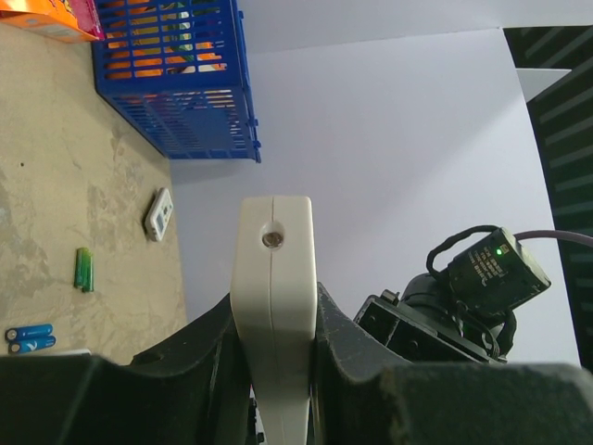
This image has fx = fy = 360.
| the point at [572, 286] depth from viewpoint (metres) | 2.628 |
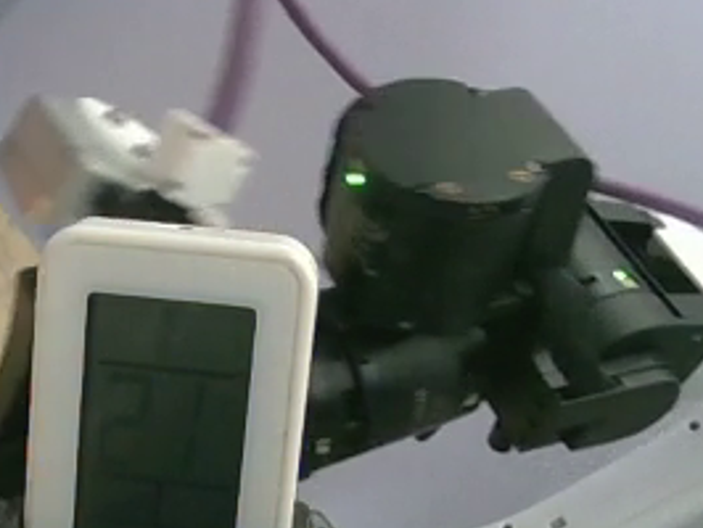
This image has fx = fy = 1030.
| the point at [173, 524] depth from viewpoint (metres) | 0.129 |
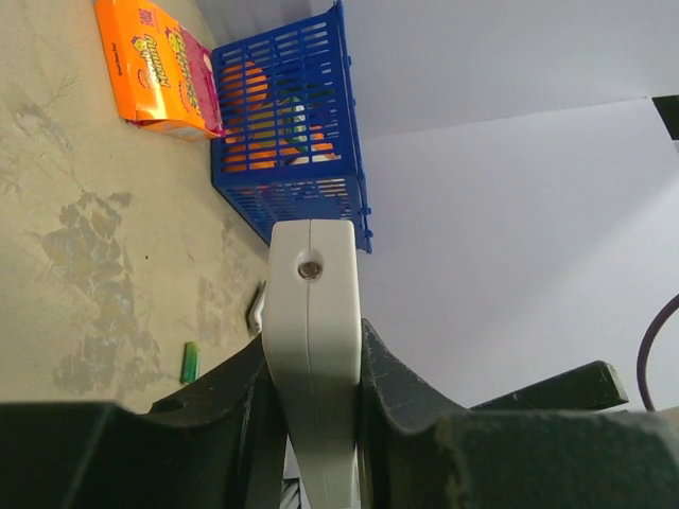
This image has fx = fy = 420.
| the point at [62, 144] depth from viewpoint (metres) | 0.284 |
